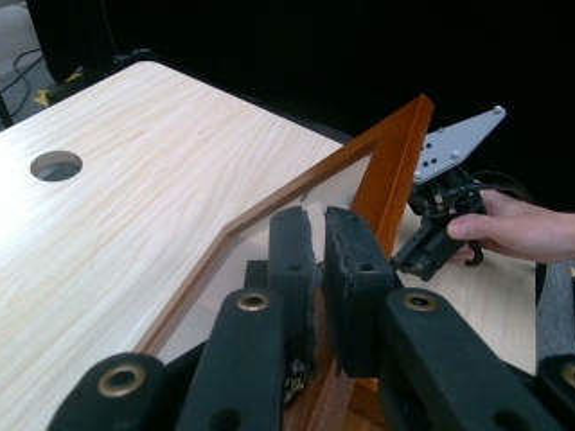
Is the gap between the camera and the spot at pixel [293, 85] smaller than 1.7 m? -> Yep.
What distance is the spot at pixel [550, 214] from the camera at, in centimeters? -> 36.2 cm.
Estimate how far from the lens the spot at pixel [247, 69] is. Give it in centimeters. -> 111.7 cm.
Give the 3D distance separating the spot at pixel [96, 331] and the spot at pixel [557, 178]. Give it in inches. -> 37.4 in.
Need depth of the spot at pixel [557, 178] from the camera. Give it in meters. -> 0.866 m.
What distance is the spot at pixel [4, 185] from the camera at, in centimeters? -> 37.4 cm.
